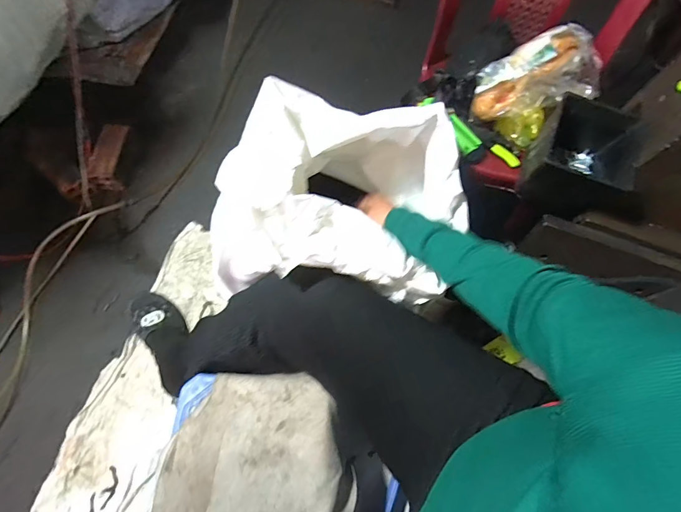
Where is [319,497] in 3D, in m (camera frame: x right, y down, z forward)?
(-0.029, 0.339, 0.520)

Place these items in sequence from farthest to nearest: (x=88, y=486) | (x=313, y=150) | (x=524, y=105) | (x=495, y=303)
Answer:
(x=88, y=486) > (x=524, y=105) > (x=313, y=150) > (x=495, y=303)

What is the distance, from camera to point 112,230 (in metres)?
0.968

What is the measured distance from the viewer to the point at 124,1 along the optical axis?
1174 mm

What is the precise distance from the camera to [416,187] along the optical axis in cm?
60.2

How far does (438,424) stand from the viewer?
467mm

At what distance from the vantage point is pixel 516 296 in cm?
37.5

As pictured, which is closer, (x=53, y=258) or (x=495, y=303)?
(x=495, y=303)

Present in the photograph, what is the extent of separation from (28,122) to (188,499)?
0.984 m

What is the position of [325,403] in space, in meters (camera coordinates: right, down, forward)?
(-0.022, 0.225, 0.567)

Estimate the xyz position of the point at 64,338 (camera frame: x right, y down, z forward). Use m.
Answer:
(-0.634, 0.190, 0.850)

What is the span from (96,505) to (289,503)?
0.467 meters

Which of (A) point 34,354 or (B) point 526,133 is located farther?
(A) point 34,354

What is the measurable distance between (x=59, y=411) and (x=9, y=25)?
0.802 m

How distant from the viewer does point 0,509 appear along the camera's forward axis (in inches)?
29.64

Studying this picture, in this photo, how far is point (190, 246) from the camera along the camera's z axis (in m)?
0.944

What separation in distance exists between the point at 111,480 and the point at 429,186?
0.832 m

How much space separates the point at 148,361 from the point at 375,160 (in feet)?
2.159

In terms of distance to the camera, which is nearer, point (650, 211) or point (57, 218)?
point (650, 211)

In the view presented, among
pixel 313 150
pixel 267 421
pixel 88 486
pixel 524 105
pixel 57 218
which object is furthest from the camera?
pixel 57 218

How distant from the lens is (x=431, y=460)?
0.463 meters

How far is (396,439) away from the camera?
0.480 m

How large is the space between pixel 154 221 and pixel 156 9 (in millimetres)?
829
